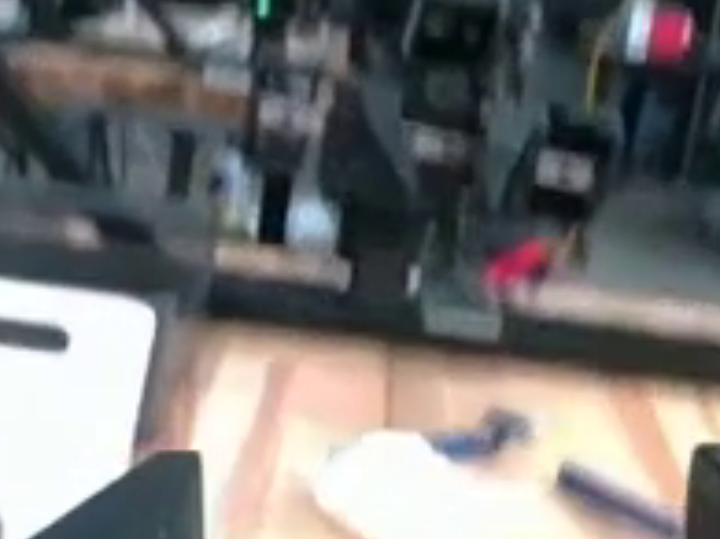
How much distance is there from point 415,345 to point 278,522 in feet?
0.866

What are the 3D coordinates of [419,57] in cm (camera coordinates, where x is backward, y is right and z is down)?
(-59.8, 2.9, -10.4)

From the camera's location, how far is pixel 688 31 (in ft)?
14.326

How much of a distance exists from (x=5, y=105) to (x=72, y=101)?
116.2 cm

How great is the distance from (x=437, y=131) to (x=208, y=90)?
135.3 cm

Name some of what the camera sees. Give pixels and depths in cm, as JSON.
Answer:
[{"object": "white packet", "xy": [389, 492], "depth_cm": 53.4}]

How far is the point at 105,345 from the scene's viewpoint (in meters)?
0.539

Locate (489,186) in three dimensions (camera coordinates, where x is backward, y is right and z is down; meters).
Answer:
(-0.598, 0.063, -0.041)

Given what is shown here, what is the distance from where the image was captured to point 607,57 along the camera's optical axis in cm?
442.8

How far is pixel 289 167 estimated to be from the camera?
60.1cm

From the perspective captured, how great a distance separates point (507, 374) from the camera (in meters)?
0.753

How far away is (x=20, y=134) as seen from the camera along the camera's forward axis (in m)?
0.752

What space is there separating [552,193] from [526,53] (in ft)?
0.234

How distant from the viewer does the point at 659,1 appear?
434.6 centimetres

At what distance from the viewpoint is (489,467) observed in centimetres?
62.2
